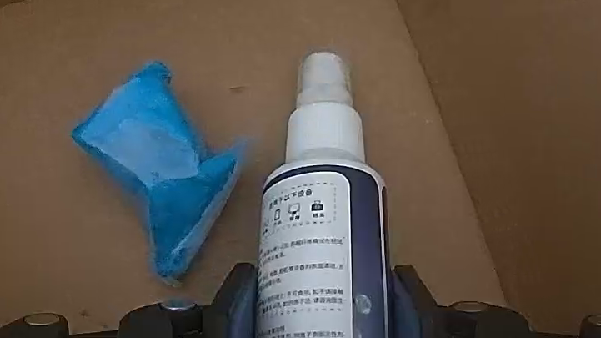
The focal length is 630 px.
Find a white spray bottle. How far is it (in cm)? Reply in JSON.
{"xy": [323, 305], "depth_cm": 11.8}
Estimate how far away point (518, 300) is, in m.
0.18
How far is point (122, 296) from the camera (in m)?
0.18
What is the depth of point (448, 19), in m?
0.18
